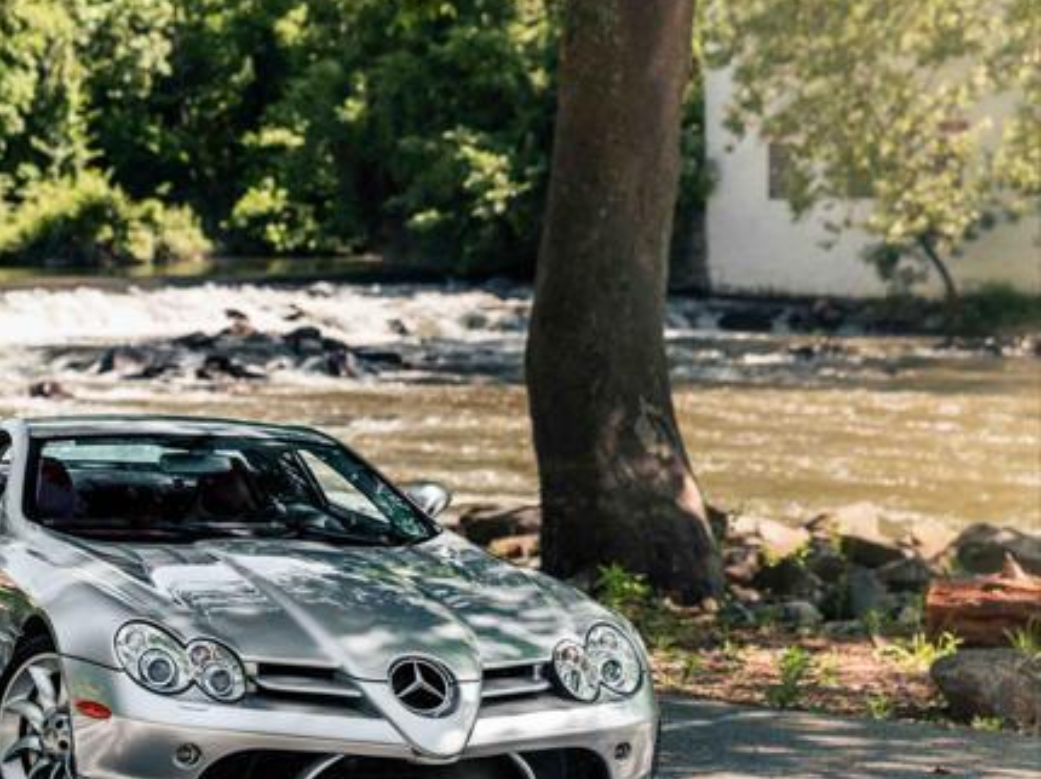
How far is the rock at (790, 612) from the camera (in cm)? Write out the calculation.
Edges: (765, 614), (822, 614)
Physical size ≈ 34.5 cm
Size in the image = 822 - 765 = 57 px
Focal length ≈ 2390 px
Distance = focal length × physical size / size in the image = 2390 × 34.5 / 57 = 1446.6 cm
